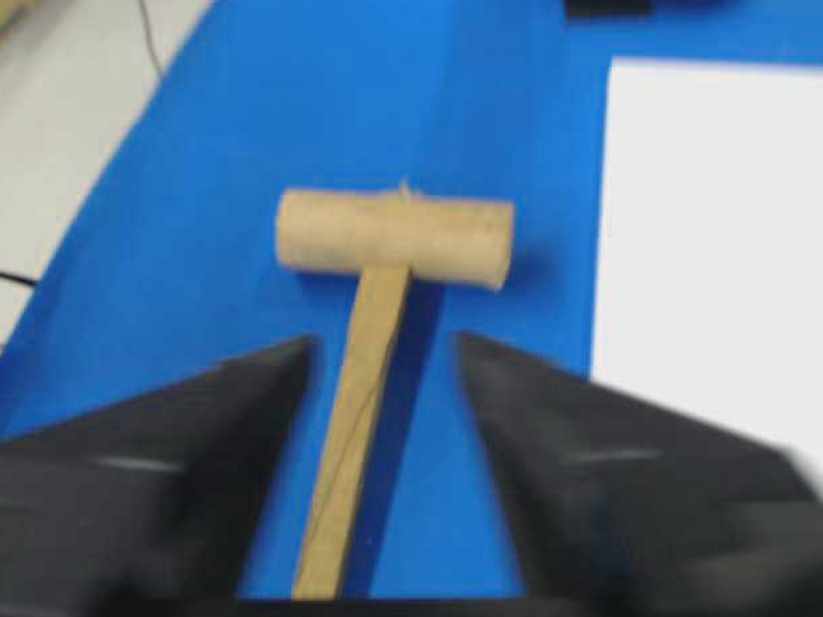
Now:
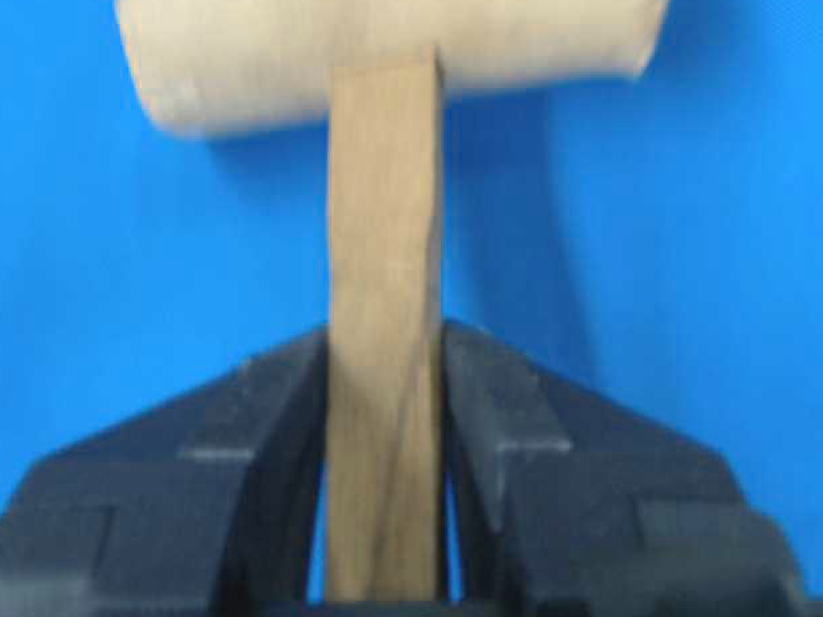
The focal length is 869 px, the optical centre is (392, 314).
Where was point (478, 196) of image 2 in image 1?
[450, 328]
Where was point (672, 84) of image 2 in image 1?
[547, 296]
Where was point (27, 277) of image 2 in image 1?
[215, 329]
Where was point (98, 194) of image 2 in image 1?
[262, 298]
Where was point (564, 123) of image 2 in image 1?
[496, 304]
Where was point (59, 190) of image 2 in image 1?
[241, 293]
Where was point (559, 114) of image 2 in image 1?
[494, 300]
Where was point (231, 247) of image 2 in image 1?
[327, 330]
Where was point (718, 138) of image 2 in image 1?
[563, 321]
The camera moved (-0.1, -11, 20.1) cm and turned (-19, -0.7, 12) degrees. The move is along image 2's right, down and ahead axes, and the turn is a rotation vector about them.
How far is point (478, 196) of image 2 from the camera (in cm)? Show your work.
Match in image 1: (450, 328)
Lens distortion: small
Without the rotation = (450, 328) rotated by (19, 0.7, -12) degrees = (434, 18)
Shift in y = 18 - 196 = -178 px
Pixels from centre = 18 - 314 = -296 px
Depth = (focal length · move down - pixels from centre · move ahead) / shift = (869 · (-11) - (-296) · 20.1) / (-178) = (-9559 - (-5949.6)) / (-178) = -3609.4 / (-178) = 20.3 cm
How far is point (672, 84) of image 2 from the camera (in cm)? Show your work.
Match in image 1: (547, 296)
Lens distortion: small
Without the rotation = (547, 296) rotated by (19, 0.7, -12) degrees = (530, -40)
Shift in x = 530 - 672 = -142 px
Pixels from centre = 530 - 392 = 138 px
Depth = (focal length · move right - pixels from centre · move ahead) / shift = (869 · (-0.1) - 138 · 20.1) / (-142) = (-86.9 - 2773.8) / (-142) = -2860.7 / (-142) = 20.1 cm
